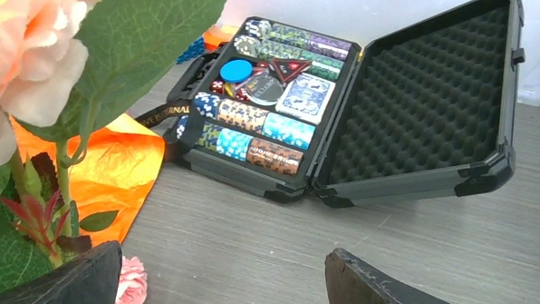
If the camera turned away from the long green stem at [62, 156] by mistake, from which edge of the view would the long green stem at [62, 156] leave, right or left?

Left

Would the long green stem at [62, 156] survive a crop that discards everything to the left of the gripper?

No

